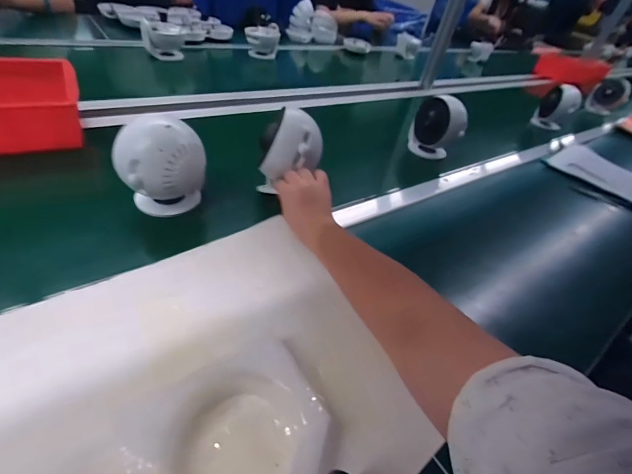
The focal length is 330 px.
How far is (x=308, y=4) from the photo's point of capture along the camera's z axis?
137.4 centimetres

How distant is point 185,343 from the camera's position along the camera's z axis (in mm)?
358

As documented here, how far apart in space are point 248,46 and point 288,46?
14.71 inches

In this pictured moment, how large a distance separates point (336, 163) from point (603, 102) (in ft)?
3.558

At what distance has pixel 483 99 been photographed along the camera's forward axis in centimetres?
132.5

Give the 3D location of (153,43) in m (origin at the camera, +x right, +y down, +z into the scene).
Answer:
(-0.457, -0.543, 0.913)

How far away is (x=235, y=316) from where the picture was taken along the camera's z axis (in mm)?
384

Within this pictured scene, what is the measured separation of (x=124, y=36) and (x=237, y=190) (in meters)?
0.875

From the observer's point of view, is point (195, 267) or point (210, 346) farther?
point (195, 267)

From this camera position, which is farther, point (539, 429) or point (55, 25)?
point (55, 25)

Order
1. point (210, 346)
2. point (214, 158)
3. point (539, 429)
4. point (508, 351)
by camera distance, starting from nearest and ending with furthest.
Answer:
1. point (539, 429)
2. point (508, 351)
3. point (210, 346)
4. point (214, 158)

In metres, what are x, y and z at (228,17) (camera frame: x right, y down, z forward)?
(-0.539, -1.360, 2.014)

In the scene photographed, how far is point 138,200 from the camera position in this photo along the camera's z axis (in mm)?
485

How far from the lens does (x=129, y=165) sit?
0.421 m

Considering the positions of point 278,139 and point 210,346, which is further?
point 278,139

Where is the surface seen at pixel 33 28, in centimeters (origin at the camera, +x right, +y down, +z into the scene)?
(-93.8, -69.1, 108.0)

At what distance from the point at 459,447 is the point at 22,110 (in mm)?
722

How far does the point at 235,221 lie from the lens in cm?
58.6

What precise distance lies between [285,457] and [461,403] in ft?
0.515

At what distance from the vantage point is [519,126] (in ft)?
3.904

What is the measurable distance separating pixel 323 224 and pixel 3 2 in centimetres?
118.1

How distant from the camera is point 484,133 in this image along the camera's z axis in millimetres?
1373

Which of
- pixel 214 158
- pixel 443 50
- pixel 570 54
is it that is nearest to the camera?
pixel 214 158
